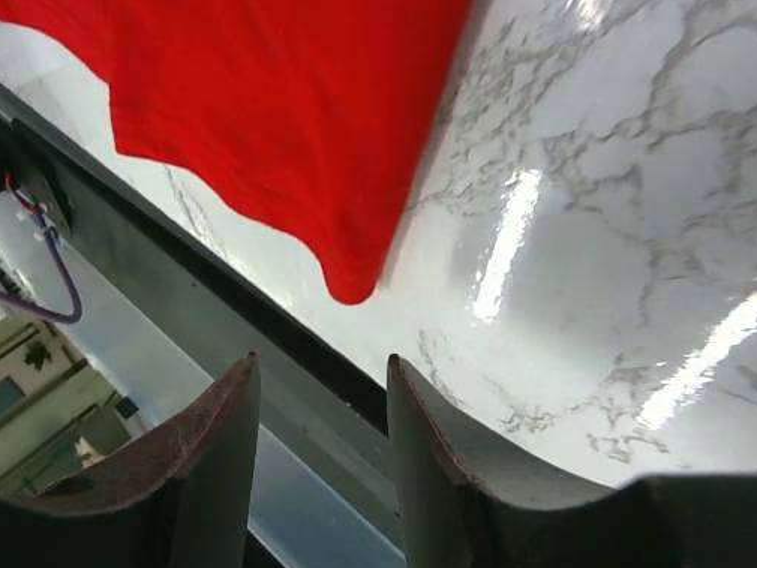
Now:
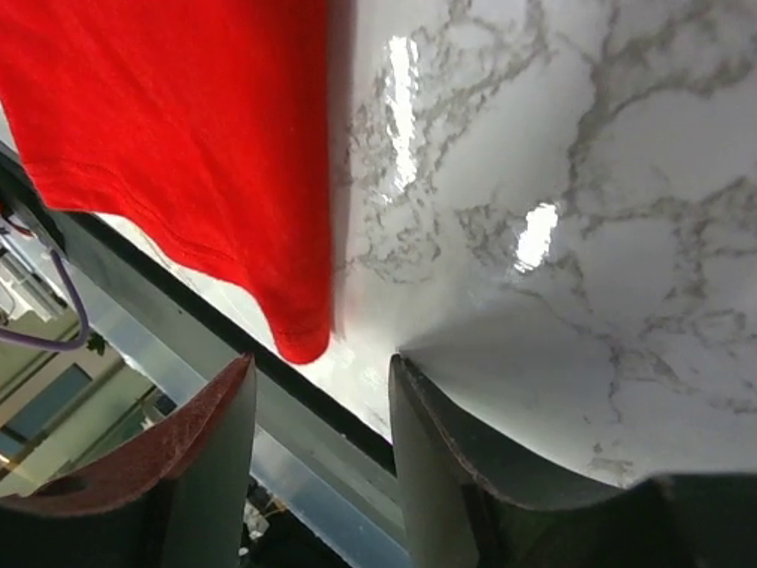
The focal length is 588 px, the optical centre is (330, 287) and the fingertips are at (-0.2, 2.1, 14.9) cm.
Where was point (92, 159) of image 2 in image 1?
[176, 111]
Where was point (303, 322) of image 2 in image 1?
[366, 258]
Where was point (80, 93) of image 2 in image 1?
[194, 46]
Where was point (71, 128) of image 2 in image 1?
[166, 78]
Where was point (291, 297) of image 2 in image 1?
[365, 230]
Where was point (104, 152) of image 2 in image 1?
[191, 104]
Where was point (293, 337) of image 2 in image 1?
[350, 274]
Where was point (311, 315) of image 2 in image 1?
[375, 252]
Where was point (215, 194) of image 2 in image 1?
[312, 134]
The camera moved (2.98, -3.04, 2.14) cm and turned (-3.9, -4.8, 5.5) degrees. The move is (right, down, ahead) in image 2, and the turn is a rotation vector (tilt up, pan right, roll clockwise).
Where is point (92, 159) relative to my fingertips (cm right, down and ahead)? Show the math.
Same point in image 1: (176, 111)
Lens distortion: small
Without the rotation = (176, 111) rotated by (3.9, 4.8, -5.5) degrees = (207, 84)
Shift in x = 207 - 92 = 115 px
Pixels from centre = 207 - 330 = -123 px
Depth = (focal length * move right - pixels from centre * move ahead) / shift = (588 * 2.98 - (-123) * 2.14) / 115 = (1752.24 - (-263.22)) / 115 = 2015.46 / 115 = 17.5 cm
Right of the camera = (x - centre x) * depth / focal length = (92 - 330) * 17.5 / 588 = -7.1 cm
Down from the camera = (y - centre y) * depth / focal length = (159 - 287) * 17.5 / 588 = -3.8 cm
From the fingertips = (right, down, depth) - fingertips = (-7.1, -3.8, 17.5) - (-0.2, 2.1, 14.9) = (-6.9, -5.9, 2.6) cm
Would the fingertips close on that exact spot? no
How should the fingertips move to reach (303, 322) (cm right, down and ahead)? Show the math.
Same point in image 1: (366, 258)
Lens distortion: small
Without the rotation = (366, 258) rotated by (3.9, 4.8, -5.5) degrees = (411, 212)
Shift in y = 212 - 322 = -110 px
Pixels from centre = 212 - 287 = -75 px
Depth = (focal length * move down - pixels from centre * move ahead) / shift = (588 * (-3.04) - (-75) * 2.14) / (-110) = (-1787.52 - (-160.5)) / (-110) = -1627.02 / (-110) = 14.8 cm
Right of the camera = (x - centre x) * depth / focal length = (303 - 330) * 14.8 / 588 = -0.7 cm
Down from the camera = (y - centre y) * depth / focal length = (322 - 287) * 14.8 / 588 = 0.9 cm
From the fingertips = (right, down, depth) - fingertips = (-0.7, 0.9, 14.8) - (-0.2, 2.1, 14.9) = (-0.5, -1.2, -0.1) cm
Would the fingertips close on that exact spot? maybe
